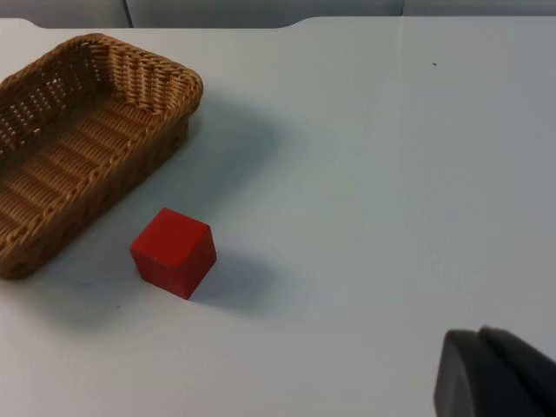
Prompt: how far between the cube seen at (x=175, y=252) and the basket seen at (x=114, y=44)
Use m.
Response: Straight line: 0.303 meters.

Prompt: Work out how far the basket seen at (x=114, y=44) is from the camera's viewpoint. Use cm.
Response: It's roughly 60.8 centimeters from the lens.

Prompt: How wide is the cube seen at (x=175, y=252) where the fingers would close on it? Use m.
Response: Maybe 0.073 meters.

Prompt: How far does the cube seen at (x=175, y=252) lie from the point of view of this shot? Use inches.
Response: The cube seen at (x=175, y=252) sits about 17.2 inches away.

